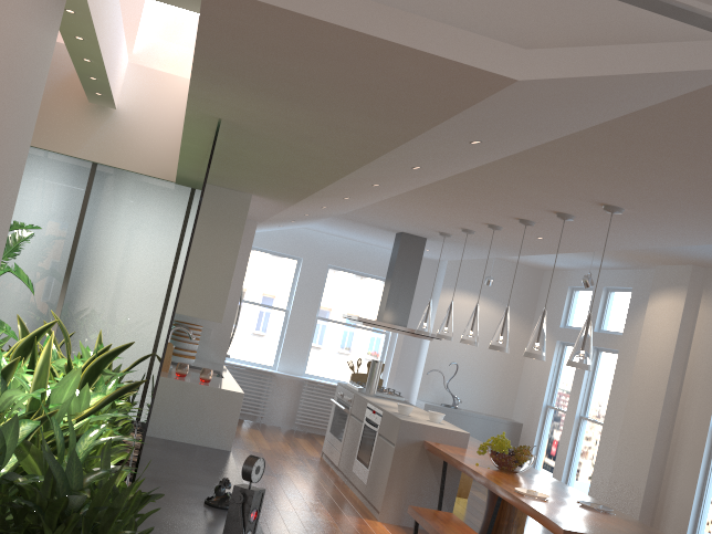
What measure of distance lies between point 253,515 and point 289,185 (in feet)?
9.69

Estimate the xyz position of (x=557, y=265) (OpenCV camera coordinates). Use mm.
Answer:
(2424, -14, 11648)

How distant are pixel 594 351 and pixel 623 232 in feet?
14.2

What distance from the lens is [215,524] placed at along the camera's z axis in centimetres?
494

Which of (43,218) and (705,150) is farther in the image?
(43,218)

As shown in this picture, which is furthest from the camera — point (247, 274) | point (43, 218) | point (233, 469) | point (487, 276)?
point (247, 274)

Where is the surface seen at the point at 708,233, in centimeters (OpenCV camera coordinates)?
(217, -21, 592)

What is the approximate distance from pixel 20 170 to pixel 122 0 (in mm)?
4559

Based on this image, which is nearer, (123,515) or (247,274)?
(123,515)

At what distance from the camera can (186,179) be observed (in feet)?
24.4

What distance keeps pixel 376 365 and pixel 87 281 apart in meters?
3.09

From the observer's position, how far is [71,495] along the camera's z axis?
3.48 meters

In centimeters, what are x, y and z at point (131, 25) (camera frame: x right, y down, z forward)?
(-175, -188, 786)

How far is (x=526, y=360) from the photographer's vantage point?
493 inches

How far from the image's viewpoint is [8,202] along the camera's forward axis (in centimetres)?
364

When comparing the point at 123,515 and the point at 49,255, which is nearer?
the point at 123,515

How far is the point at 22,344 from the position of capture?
6.38m

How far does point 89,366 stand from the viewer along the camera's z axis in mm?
6162

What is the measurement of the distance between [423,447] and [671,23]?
5401mm

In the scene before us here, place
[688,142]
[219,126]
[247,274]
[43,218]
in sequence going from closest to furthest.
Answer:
[688,142]
[219,126]
[43,218]
[247,274]

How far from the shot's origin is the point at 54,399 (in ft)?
15.1

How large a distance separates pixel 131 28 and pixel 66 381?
408 centimetres

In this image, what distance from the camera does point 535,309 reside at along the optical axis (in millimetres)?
12626
